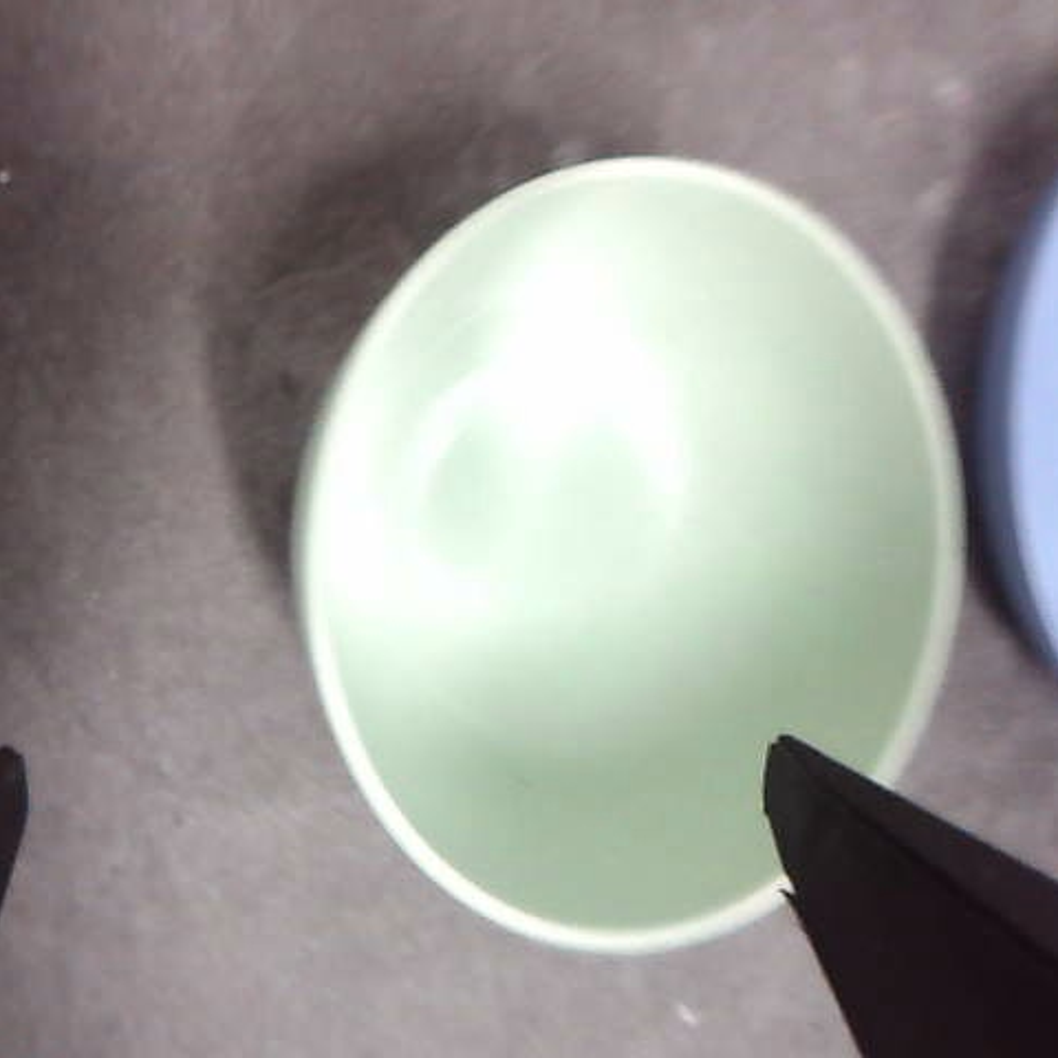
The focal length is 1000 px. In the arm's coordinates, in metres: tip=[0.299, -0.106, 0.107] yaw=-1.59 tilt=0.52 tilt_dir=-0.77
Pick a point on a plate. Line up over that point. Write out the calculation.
Plate: pixel (1045, 463)
Going straight down, the gripper lands at: (325, 723)
Offset right in the image ≈ 0.219 m
Offset up in the image ≈ 0.049 m
Image right, in the arm's axes = (cos(yaw), sin(yaw)) = (cos(-1.59), sin(-1.59)) = (-0.019, -1.000)
Image up, in the arm's axes = (-sin(yaw), cos(yaw)) = (1.000, -0.019)
Move = offset right × image right + offset up × image up = 0.219 × (-0.019, -1.000) + 0.049 × (1.000, -0.019) = (0.045, -0.220) m
New position = tip + move = (0.299, -0.106) + (0.045, -0.220) = (0.344, -0.326) m
Length of the move = √(0.045² + (-0.220)²) = 0.225 m
Lined up before the move (within 0.02 m)? 0.225 ≥ 0.02, so no
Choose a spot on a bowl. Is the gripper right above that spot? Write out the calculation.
Bowl: pixel (627, 554)
Going straight down, the gripper lands at: (325, 723)
Offset right in the image ≈ 0.085 m
Offset up in the image ≈ 0.026 m
Image right, in the arm's axes = (cos(yaw), sin(yaw)) = (cos(-1.59), sin(-1.59)) = (-0.019, -1.000)
Image up, in the arm's axes = (-sin(yaw), cos(yaw)) = (1.000, -0.019)
Move = offset right × image right + offset up × image up = 0.085 × (-0.019, -1.000) + 0.026 × (1.000, -0.019) = (0.024, -0.085) m
New position = tip + move = (0.299, -0.106) + (0.024, -0.085) = (0.323, -0.191) m
Length of the move = √(0.024² + (-0.085)²) = 0.088 m
Lined up (within 0.02 m)? 0.088 ≥ 0.02, so no
